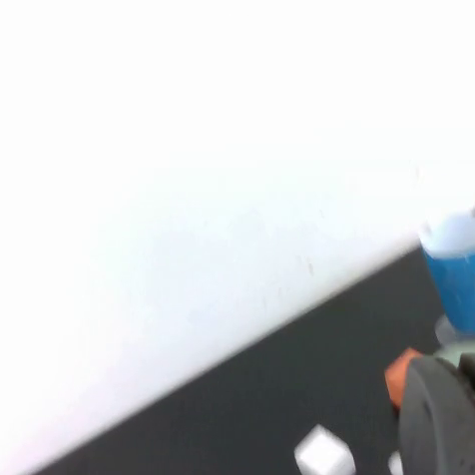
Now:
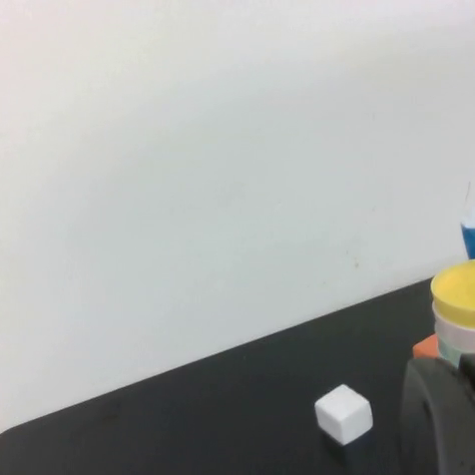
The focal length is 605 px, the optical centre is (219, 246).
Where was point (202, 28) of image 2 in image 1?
[104, 65]
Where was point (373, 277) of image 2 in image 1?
[328, 278]
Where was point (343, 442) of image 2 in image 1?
out of view
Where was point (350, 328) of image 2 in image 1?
[313, 343]
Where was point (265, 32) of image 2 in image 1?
[180, 55]
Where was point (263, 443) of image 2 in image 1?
out of view
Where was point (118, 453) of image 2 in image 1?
out of view
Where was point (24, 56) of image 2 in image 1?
out of view
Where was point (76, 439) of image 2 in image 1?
out of view
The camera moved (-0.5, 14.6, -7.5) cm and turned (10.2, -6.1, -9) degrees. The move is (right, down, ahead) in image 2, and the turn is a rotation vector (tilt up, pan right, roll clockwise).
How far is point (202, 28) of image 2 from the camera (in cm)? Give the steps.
Match in image 1: (104, 65)
Lens distortion: small
Corrected for the turn = (104, 65) rotated by (-10.2, 6.1, 9) degrees = (193, 169)
Parallax in y = 169 − 28 = 141 px
Pixels from centre = 169 − 246 = -77 px
Depth = (focal length × move down − pixels from centre × move ahead) ÷ parallax = (605 × 14.6 − (-77) × (-7.5)) ÷ 141 = (8833 − 577.5) ÷ 141 = 8255.5 ÷ 141 = 58.5 cm
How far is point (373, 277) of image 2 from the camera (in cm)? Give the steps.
Match in image 1: (328, 278)
Lens distortion: small
Corrected for the turn = (328, 278) rotated by (-10.2, 6.1, 9) degrees = (385, 413)
Parallax in y = 413 − 277 = 136 px
Pixels from centre = 413 − 246 = 167 px
Depth = (focal length × move down − pixels from centre × move ahead) ÷ parallax = (605 × 14.6 − 167 × (-7.5)) ÷ 136 = (8833 − (-1252.5)) ÷ 136 = 10085.5 ÷ 136 = 74.2 cm
